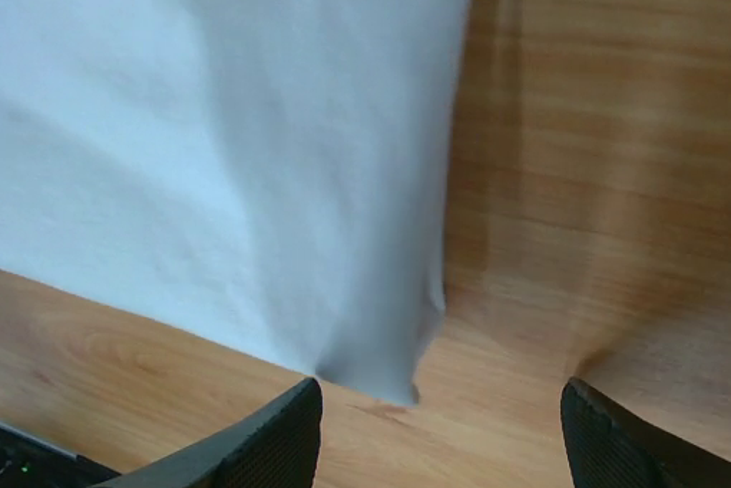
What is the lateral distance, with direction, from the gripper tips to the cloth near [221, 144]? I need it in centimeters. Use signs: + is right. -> -4.6
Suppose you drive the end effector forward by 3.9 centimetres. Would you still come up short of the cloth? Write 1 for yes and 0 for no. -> 0
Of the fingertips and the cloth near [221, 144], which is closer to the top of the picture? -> the cloth near [221, 144]
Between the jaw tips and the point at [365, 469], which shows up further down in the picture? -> the point at [365, 469]
